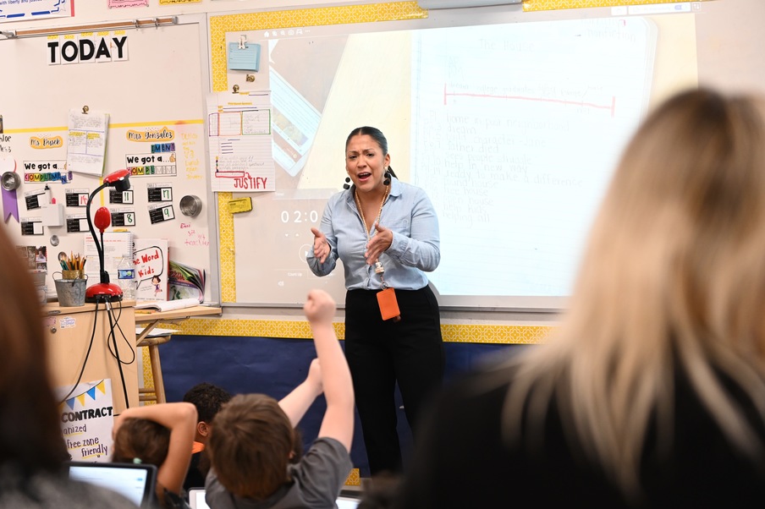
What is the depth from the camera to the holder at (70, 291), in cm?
629.8
